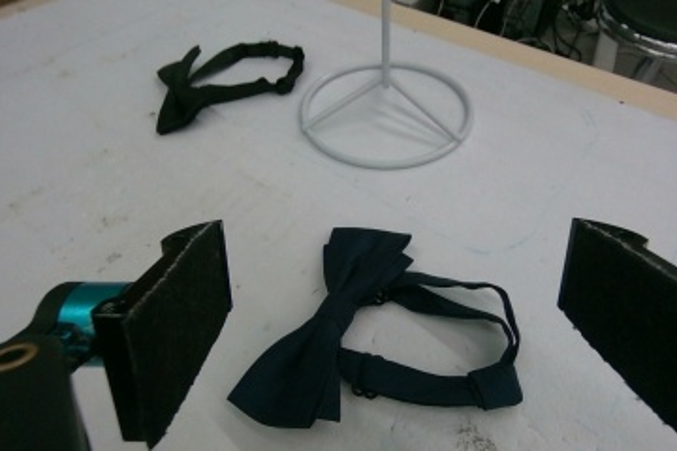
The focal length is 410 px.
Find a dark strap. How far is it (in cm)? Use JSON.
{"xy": [188, 98], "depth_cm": 32.1}
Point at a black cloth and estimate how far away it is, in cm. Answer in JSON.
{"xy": [286, 391], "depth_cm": 18.2}
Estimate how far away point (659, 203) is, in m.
0.257
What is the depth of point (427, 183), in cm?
27.7
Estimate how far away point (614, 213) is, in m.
0.254
